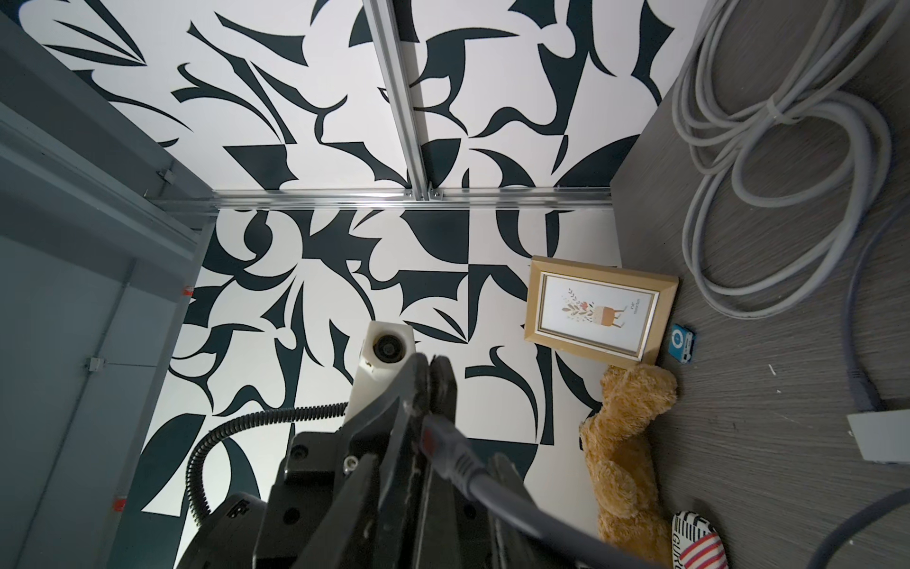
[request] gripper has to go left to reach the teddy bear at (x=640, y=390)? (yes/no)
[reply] No
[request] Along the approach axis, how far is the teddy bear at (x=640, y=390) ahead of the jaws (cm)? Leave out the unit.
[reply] 26
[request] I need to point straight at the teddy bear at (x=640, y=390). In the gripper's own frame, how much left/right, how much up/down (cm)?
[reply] right by 27, then down by 22
